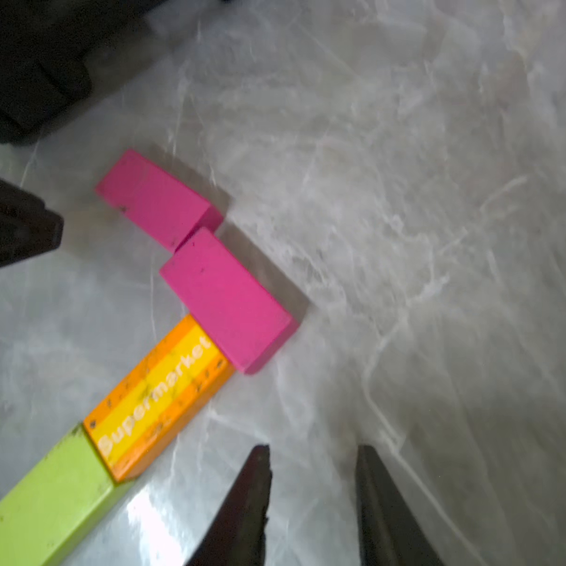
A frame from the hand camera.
Q: So which is further, the magenta block at x=153, y=199 or the orange block at x=134, y=423?
A: The magenta block.
Q: width of the magenta block at x=153, y=199, in inches? Round it.
A: Around 1 inch.
Q: Is the breadth of the orange block at x=134, y=423 smaller than 2 inches?
A: Yep.
